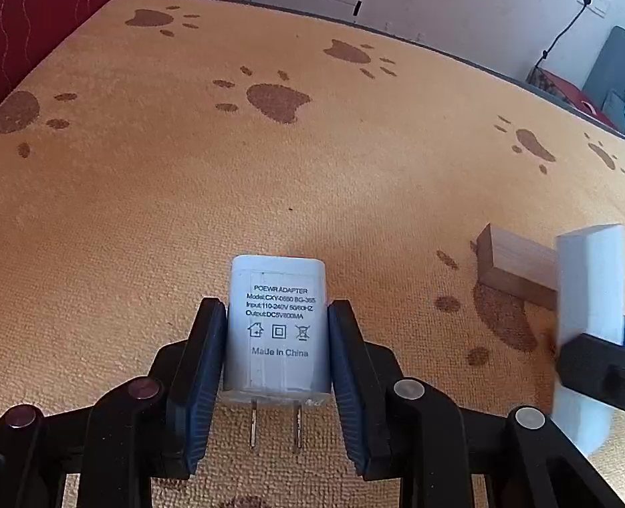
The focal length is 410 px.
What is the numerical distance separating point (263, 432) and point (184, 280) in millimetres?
62

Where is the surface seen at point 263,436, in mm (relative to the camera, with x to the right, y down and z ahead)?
(-14, 58, 121)

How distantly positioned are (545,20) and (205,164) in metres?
1.723

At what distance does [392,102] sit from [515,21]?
150.4 cm

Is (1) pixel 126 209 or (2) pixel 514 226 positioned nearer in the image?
(1) pixel 126 209

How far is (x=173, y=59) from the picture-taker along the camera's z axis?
0.783ft

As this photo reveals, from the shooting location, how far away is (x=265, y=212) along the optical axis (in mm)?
178

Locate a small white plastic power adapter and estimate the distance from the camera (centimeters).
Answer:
(277, 319), 11.3 centimeters

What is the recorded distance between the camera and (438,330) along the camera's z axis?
0.165 m

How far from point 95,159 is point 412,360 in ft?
0.538

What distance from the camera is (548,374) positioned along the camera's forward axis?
0.165 metres

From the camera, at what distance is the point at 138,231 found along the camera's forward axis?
0.153 m

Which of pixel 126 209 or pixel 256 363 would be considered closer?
pixel 256 363

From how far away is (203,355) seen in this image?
92 millimetres

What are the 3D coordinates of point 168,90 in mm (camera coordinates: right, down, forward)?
(-83, -94, 215)

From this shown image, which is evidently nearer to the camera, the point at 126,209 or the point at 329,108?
the point at 126,209

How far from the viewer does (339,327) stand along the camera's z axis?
0.108 metres

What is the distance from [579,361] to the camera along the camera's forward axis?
0.110 meters
